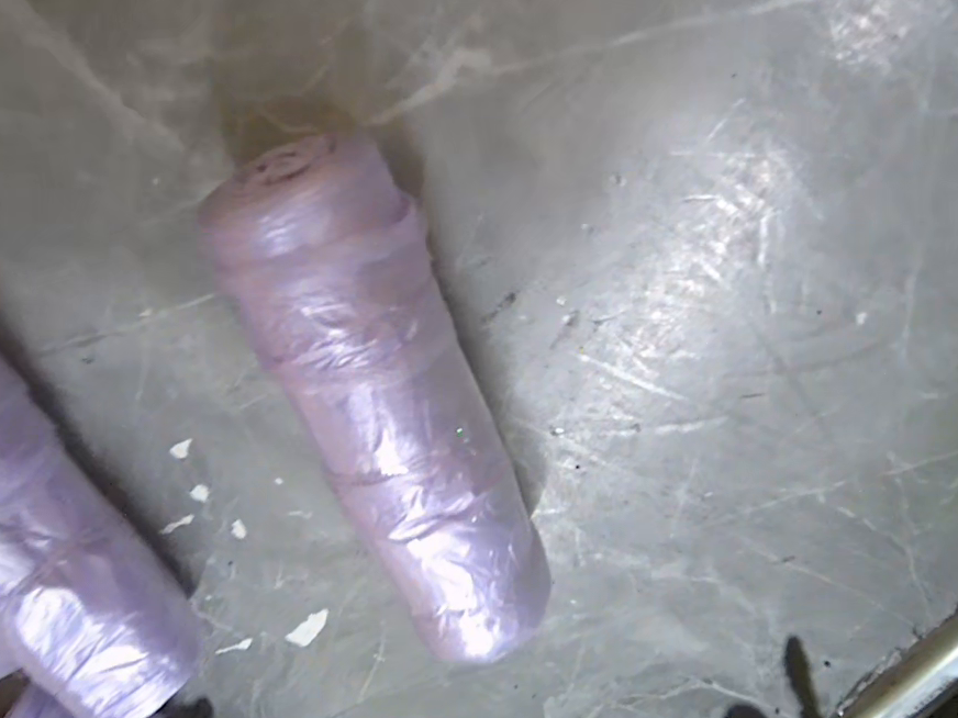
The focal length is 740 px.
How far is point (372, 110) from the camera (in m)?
0.140
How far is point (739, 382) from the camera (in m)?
0.159
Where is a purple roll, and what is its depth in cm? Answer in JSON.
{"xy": [311, 226], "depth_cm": 12.0}
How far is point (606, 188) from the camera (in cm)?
14.3
